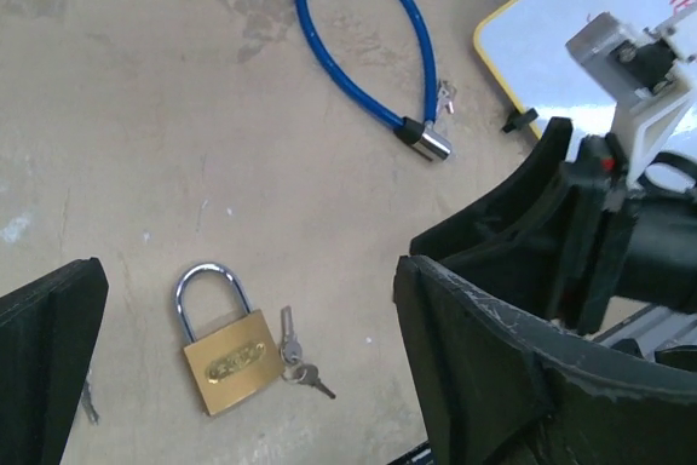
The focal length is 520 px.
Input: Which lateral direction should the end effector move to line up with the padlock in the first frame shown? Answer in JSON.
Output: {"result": "left"}
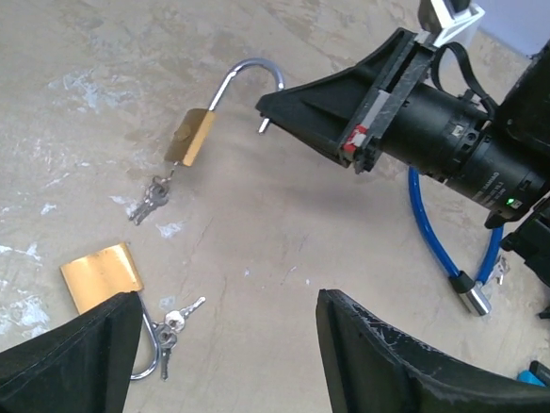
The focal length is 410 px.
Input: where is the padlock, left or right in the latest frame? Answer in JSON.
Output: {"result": "left"}
